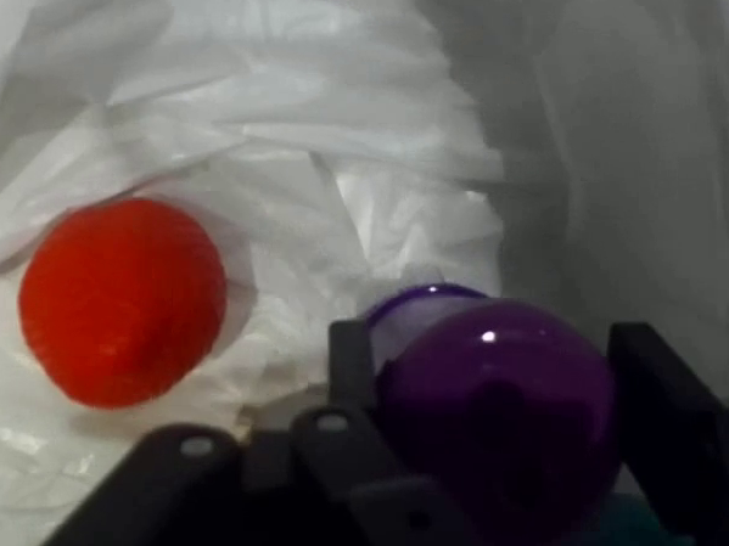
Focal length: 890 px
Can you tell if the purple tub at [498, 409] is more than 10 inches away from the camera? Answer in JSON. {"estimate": false}
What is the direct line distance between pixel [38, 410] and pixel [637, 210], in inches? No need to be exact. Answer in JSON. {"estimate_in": 6}
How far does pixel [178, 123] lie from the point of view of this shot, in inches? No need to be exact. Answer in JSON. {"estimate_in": 8}
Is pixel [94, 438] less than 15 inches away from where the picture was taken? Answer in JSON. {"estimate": true}
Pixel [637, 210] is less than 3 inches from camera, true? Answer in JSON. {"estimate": false}
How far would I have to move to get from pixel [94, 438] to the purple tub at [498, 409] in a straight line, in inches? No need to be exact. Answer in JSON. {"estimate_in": 4}
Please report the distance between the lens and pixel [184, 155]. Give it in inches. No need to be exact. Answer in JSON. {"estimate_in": 8}
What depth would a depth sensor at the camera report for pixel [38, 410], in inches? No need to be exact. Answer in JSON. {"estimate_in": 8}
